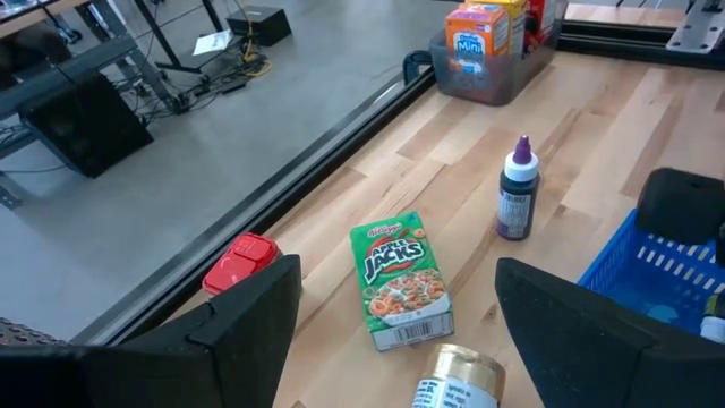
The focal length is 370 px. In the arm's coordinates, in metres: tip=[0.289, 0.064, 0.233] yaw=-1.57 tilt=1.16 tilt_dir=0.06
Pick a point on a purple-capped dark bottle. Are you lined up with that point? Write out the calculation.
Purple-capped dark bottle: at (515, 189)
Spot straight below the gripper: below the image
Offset right in the image ~ 0.108 m
Offset up in the image ~ 0.187 m
Image right, in the arm's axes = (cos(yaw), sin(yaw)) = (cos(-1.57), sin(-1.57)) = (0.001, -1.000)
Image up, in the arm's axes = (-sin(yaw), cos(yaw)) = (1.000, 0.001)
Move = offset right * image right + offset up * image up = 0.108 * (0.001, -1.000) + 0.187 * (1.000, 0.001) = (0.187, -0.108) m
Goal = tip + move = (0.289, 0.064) + (0.187, -0.108) = (0.476, -0.044) m
Length of the move = sqrt(0.187**2 + (-0.108)**2) = 0.216 m
Lined up (within 0.02 m)? 0.216 >= 0.02, so no
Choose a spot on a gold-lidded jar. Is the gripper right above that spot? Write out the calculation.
Gold-lidded jar: at (460, 380)
Spot straight below the gripper: below the image
Offset right in the image ~ 0.031 m
Offset up in the image ~ 0.035 m
Image right, in the arm's axes = (cos(yaw), sin(yaw)) = (cos(-1.57), sin(-1.57)) = (0.001, -1.000)
Image up, in the arm's axes = (-sin(yaw), cos(yaw)) = (1.000, 0.001)
Move = offset right * image right + offset up * image up = 0.031 * (0.001, -1.000) + 0.035 * (1.000, 0.001) = (0.035, -0.031) m
Goal = tip + move = (0.289, 0.064) + (0.035, -0.031) = (0.324, 0.033) m
Length of the move = sqrt(0.035**2 + (-0.031)**2) = 0.047 m
Lined up (within 0.02 m)? 0.047 >= 0.02, so no
